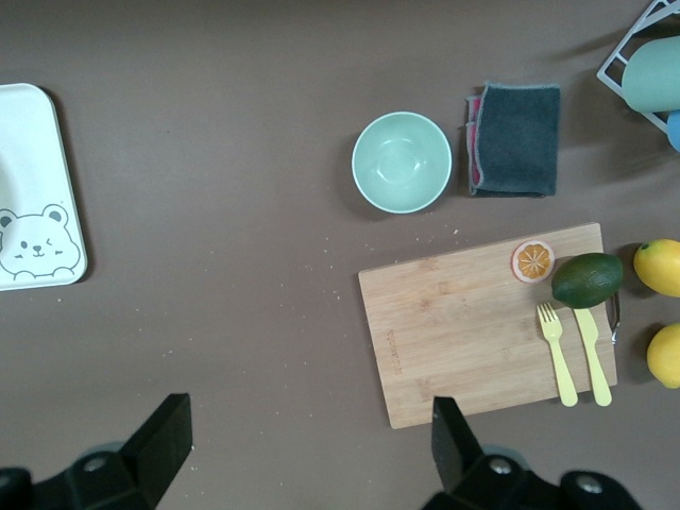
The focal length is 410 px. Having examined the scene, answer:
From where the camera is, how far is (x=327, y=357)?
0.590 metres

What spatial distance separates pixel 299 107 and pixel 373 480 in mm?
551

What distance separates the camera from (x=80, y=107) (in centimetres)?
53.9

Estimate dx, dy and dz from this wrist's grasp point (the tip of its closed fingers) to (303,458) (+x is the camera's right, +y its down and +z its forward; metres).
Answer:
(-0.049, 0.244, 0.452)

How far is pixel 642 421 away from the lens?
0.598 metres

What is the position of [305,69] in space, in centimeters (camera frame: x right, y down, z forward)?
(-4.8, -24.1, 52.8)

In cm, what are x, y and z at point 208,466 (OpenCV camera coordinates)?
(-20.4, 32.0, 62.1)

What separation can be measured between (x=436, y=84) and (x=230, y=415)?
1.794 ft

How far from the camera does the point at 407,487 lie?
0.621m

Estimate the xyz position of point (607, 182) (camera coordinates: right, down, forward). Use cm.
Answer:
(35.3, -9.9, 54.4)

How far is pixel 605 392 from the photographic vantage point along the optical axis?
22.52 inches

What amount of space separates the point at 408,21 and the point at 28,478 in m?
0.568

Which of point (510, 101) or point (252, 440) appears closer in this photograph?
point (510, 101)

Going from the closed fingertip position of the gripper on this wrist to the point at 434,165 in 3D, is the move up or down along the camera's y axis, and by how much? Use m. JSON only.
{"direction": "up", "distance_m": 0.174}

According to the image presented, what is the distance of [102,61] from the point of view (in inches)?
20.85

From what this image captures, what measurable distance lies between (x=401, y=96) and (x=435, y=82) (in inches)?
1.84

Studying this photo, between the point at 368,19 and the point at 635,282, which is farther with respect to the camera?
the point at 635,282

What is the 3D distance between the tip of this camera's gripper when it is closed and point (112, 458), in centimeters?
7.6

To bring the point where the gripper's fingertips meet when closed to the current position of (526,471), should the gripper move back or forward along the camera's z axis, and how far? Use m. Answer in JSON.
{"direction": "back", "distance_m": 0.060}

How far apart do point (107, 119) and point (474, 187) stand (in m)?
0.487

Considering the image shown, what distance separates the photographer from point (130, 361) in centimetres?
59.6

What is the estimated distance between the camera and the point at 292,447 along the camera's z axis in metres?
0.614

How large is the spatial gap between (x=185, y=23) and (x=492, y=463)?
59.6 centimetres

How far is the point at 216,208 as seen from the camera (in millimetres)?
558
